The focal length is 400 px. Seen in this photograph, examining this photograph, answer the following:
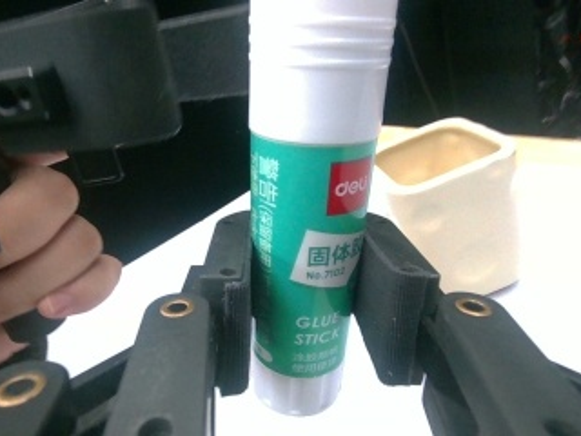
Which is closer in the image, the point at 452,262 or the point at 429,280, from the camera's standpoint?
the point at 429,280

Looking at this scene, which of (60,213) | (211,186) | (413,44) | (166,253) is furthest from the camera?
(413,44)

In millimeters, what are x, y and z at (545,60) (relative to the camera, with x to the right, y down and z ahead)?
(1009, -625, 1648)

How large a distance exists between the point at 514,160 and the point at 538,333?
0.361 ft

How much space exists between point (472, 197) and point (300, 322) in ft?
0.636

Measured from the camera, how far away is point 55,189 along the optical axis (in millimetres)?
137

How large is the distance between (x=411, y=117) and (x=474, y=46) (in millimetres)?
315

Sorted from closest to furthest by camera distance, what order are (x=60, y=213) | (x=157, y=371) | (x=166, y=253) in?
(x=157, y=371), (x=60, y=213), (x=166, y=253)

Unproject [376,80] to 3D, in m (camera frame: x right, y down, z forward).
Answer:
(0.015, -0.024, 0.071)

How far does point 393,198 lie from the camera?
0.249 meters

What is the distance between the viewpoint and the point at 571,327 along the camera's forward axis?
0.257m

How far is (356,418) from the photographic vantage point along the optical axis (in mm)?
244

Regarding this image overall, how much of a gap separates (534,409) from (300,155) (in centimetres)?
4.9

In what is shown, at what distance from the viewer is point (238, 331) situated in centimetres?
7.2

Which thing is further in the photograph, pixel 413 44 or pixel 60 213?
pixel 413 44

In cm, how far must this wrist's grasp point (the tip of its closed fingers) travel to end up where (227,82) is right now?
5.9

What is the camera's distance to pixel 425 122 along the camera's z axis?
1.580 m

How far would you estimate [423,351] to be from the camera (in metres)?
0.078

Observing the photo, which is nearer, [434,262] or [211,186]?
[434,262]

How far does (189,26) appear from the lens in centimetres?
12.3

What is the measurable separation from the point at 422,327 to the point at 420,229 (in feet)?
0.604

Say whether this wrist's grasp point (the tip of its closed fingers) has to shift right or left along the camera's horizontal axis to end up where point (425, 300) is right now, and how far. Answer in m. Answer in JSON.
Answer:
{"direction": "right", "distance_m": 0.026}

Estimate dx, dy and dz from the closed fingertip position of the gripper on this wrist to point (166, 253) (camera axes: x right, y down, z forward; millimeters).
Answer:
(-163, 40, 394)

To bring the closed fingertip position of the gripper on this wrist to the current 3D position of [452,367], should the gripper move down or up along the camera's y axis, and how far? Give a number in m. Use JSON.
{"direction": "down", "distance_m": 0.017}

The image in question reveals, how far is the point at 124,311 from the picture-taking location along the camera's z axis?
416 millimetres

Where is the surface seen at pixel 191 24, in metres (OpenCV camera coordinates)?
(-0.032, -0.061, 0.123)
